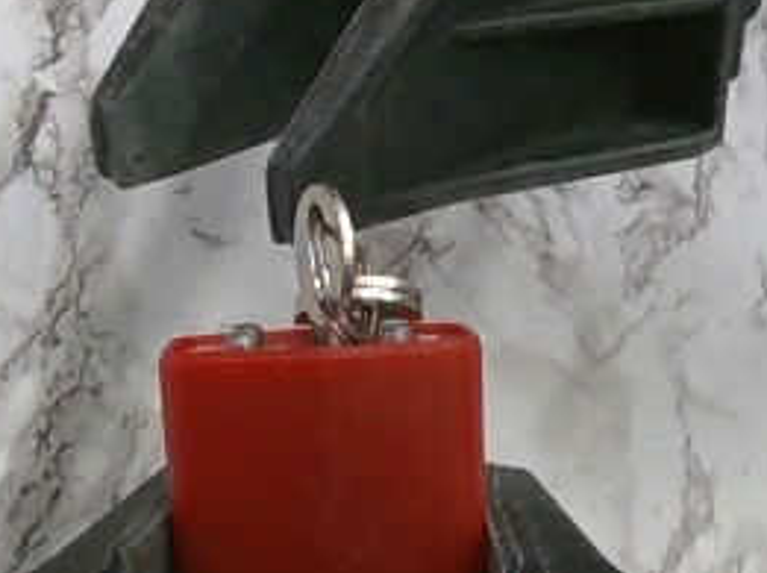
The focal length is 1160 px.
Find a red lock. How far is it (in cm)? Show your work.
Pixel: (330, 498)
Opposite edges: (172, 487), (483, 474)
Span in the image = √((483 − 172)² + (487 − 474)²) = 311 px
True span ≈ 3.2 cm
Depth = focal length × true span / span in the image = 1160 × 3.2 / 311 = 11.9 cm
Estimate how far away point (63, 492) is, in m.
0.280
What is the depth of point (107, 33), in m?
0.349
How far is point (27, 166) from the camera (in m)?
0.316
